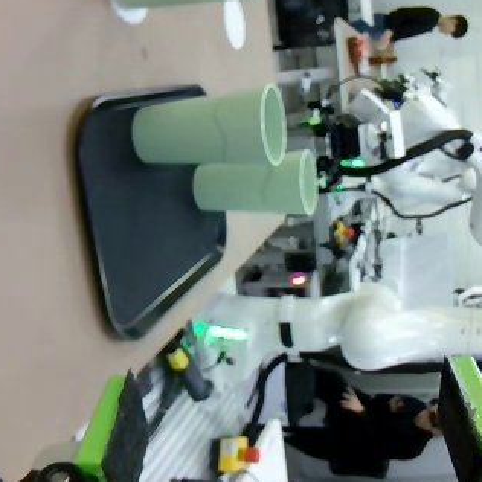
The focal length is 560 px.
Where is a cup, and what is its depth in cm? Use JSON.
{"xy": [240, 127], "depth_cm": 56.8}
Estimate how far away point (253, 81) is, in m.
1.067
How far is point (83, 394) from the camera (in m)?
0.506
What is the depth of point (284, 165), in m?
0.724
